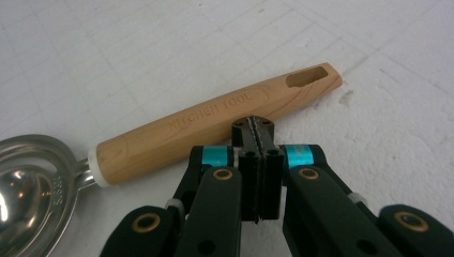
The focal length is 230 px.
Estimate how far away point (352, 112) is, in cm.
11.6
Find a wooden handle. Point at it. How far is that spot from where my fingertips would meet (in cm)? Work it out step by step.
Where the fingertips would meet: pixel (244, 146), depth: about 11.2 cm
Wooden handle: pixel (157, 144), depth: about 10.4 cm
Ahead = object depth - fingertip depth = 10.4 - 11.2 = -0.8 cm
Right of the fingertips: about -4.0 cm
Down from the fingertips: about -0.2 cm
Straight-line distance = sqrt(ahead^2 + right^2 + down^2) = sqrt((-0.8)^2 + (-4.0)^2 + (-0.2)^2) = 4.1 cm
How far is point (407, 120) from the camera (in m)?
0.11
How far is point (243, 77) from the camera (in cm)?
13.3
